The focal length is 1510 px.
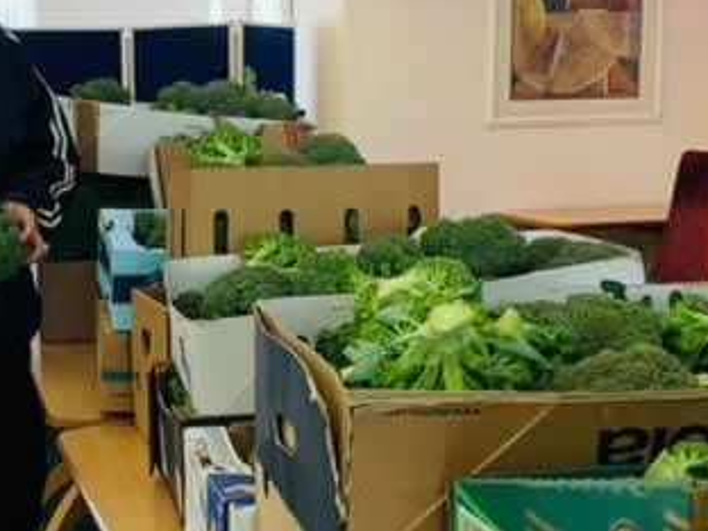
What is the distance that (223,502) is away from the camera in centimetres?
179

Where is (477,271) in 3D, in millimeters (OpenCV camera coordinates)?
(182, 9, 2284)

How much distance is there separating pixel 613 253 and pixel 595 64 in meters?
3.90

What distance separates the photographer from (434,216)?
2801 mm

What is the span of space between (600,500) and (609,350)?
50cm

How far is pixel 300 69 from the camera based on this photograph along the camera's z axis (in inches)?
241

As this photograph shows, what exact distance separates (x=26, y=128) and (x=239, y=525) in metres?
1.18

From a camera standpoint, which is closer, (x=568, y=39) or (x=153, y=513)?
(x=153, y=513)

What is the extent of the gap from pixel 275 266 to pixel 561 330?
797 mm

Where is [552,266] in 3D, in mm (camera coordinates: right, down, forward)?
(297, 3, 2334)

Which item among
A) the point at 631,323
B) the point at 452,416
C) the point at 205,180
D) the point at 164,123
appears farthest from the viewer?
the point at 164,123

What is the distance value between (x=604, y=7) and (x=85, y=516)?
320 centimetres

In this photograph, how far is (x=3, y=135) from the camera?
2.61 m

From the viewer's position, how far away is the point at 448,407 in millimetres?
1295

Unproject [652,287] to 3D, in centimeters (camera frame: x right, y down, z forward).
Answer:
(38, 3, 198)

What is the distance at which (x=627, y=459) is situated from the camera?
1348 millimetres

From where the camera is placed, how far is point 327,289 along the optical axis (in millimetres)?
2154

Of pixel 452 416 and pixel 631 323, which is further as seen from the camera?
pixel 631 323

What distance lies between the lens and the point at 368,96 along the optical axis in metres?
5.81

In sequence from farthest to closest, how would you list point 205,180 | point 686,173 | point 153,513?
point 686,173, point 205,180, point 153,513

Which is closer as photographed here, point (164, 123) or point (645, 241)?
point (164, 123)

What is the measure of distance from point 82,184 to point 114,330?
0.98m

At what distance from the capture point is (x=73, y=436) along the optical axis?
8.72ft
